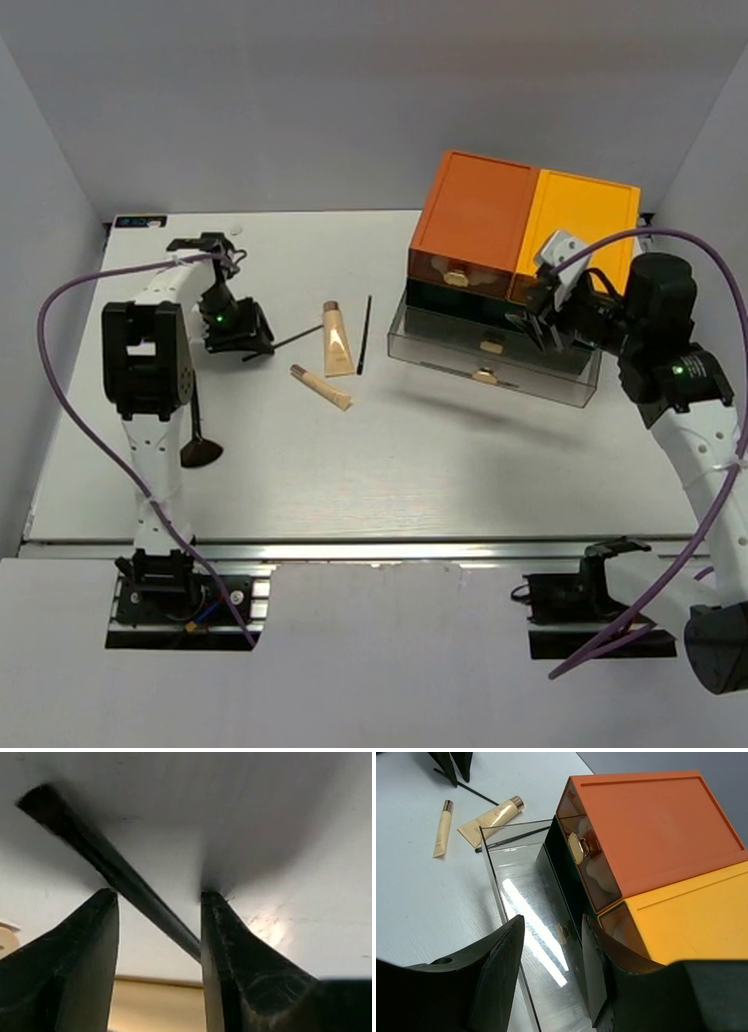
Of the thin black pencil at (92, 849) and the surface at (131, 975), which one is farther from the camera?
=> The surface at (131, 975).
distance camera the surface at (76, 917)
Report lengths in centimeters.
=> About 11.7 centimeters.
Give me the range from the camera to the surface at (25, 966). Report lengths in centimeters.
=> About 8.9 centimeters.
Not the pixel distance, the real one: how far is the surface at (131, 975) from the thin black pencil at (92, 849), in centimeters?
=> About 12.2 centimeters.
